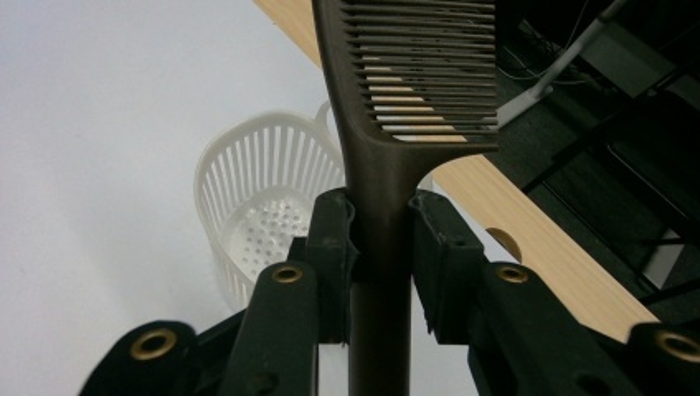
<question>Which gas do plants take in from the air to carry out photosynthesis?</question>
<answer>Plants take in carbon dioxide for photosynthesis.</answer>
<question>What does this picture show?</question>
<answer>A black two-fingered gripper holds a dark comb upright, with a white slotted basket on a white surface behind it.</answer>
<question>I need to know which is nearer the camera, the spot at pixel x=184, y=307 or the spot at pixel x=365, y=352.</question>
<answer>the spot at pixel x=365, y=352</answer>
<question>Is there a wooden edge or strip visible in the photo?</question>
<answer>Yes, there is.</answer>
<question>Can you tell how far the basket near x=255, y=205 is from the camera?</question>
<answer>Roughly 28.0 centimeters.</answer>
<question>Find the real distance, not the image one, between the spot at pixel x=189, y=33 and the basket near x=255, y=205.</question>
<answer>Best guess: 21.6 centimeters.</answer>
